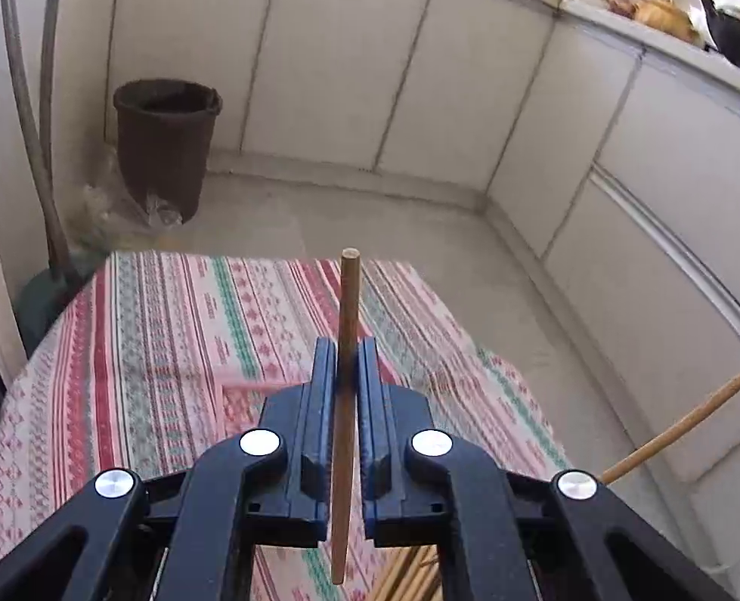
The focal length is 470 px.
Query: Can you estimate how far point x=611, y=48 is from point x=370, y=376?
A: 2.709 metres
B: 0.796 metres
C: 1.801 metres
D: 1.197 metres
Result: D
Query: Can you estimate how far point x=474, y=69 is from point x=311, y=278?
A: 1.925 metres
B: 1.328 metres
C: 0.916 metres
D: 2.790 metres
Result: C
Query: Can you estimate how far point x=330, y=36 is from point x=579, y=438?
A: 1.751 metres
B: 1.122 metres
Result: B
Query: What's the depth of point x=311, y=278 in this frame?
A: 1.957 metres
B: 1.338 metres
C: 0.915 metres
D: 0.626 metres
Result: D
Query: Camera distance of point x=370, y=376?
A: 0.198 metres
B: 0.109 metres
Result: B
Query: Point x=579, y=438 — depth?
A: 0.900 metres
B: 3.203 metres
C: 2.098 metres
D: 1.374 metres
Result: A
